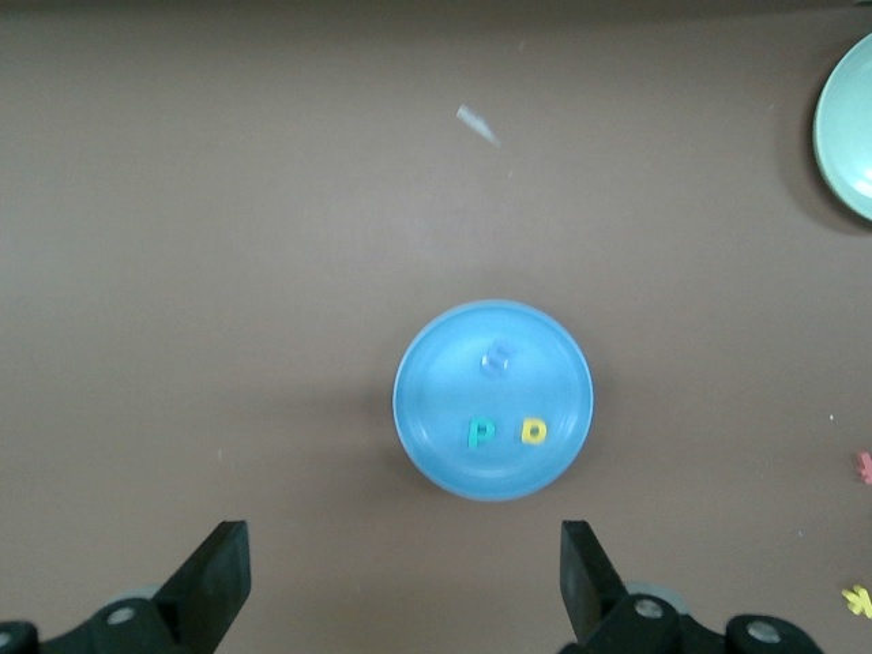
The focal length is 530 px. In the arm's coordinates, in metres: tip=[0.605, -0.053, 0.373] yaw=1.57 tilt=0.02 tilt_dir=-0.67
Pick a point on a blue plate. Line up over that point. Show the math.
Blue plate: at (495, 387)
Where the gripper would land: (434, 356)
Offset right in the picture: about 0.061 m
Offset up in the picture: about -0.034 m
Picture right, in the arm's axes = (cos(yaw), sin(yaw)) = (cos(1.57), sin(1.57)) = (0.001, 1.000)
Picture up, in the arm's axes = (-sin(yaw), cos(yaw)) = (-1.000, 0.001)
Move = offset right * picture right + offset up * picture up = 0.061 * (0.001, 1.000) + (-0.034) * (-1.000, 0.001) = (0.034, 0.061) m
New position = tip + move = (0.605, -0.053) + (0.034, 0.061) = (0.639, 0.008) m
Length of the move = sqrt(0.034^2 + 0.061^2) = 0.070 m
Already lined up (within 0.02 m)? 0.070 >= 0.02, so no
